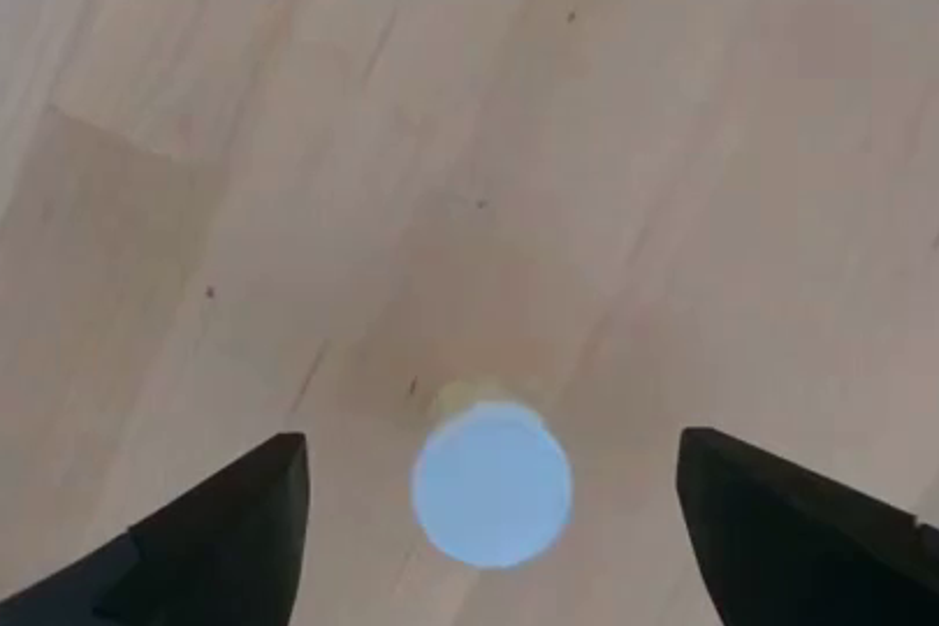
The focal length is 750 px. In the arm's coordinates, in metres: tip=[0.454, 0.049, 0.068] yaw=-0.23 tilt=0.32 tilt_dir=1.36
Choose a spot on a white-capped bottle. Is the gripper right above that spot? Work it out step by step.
White-capped bottle: pixel (492, 483)
Where the gripper would land: (486, 446)
Offset right in the picture: about 0.000 m
Offset up in the picture: about -0.006 m
Picture right, in the arm's axes = (cos(yaw), sin(yaw)) = (cos(-0.23), sin(-0.23)) = (0.974, -0.228)
Picture up, in the arm's axes = (-sin(yaw), cos(yaw)) = (0.228, 0.974)
Move = offset right * picture right + offset up * picture up = 0.000 * (0.974, -0.228) + (-0.006) * (0.228, 0.974) = (-0.001, -0.006) m
Target = tip + move = (0.454, 0.049) + (-0.001, -0.006) = (0.453, 0.043) m
Distance to move = sqrt((-0.001)^2 + (-0.006)^2) = 0.006 m
Lined up (within 0.02 m)? 0.006 < 0.02, so yes
